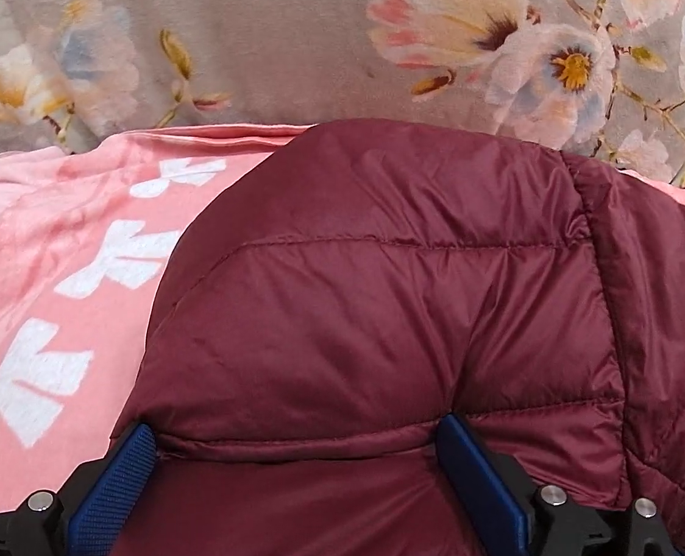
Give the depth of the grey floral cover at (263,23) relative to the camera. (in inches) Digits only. 12.7
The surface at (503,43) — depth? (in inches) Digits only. 13.0
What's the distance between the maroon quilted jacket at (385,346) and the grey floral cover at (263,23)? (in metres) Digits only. 0.374
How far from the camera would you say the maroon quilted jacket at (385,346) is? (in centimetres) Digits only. 10.3
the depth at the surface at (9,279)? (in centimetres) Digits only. 24.2
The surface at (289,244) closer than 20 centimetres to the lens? Yep
